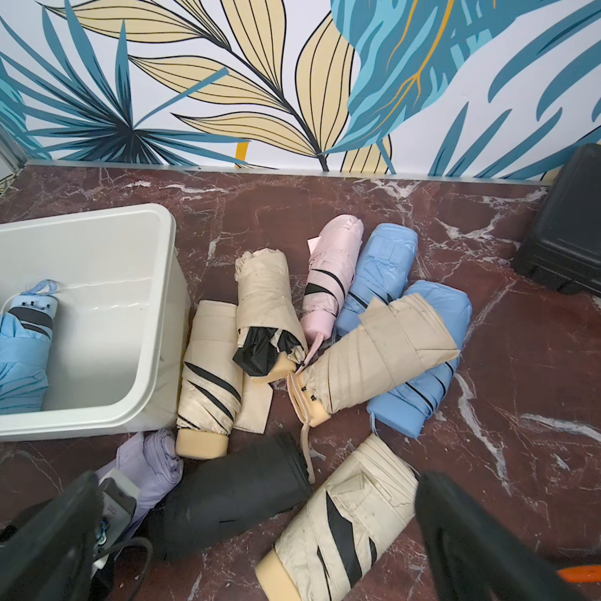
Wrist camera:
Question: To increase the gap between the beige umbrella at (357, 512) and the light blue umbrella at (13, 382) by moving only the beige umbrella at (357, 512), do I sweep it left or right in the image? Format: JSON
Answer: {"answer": "right"}

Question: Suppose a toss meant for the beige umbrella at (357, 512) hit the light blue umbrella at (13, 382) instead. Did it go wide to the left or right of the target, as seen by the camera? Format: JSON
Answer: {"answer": "left"}

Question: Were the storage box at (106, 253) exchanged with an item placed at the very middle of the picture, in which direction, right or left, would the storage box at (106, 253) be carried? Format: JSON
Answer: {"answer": "right"}

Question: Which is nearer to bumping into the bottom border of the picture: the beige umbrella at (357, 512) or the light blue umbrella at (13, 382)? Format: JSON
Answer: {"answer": "the beige umbrella"}

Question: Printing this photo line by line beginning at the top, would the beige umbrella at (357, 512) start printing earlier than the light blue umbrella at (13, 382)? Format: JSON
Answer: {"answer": "no"}

